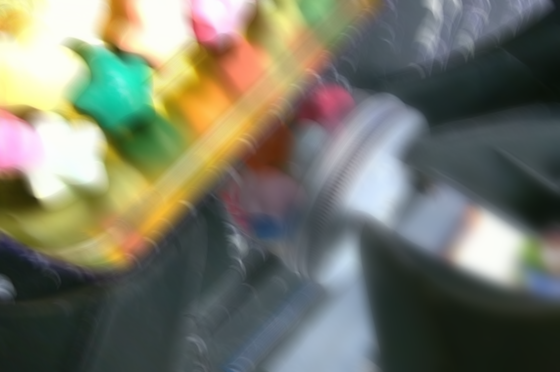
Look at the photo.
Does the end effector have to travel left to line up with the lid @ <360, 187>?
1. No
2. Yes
1
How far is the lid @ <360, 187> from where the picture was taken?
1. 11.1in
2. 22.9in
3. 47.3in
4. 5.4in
4
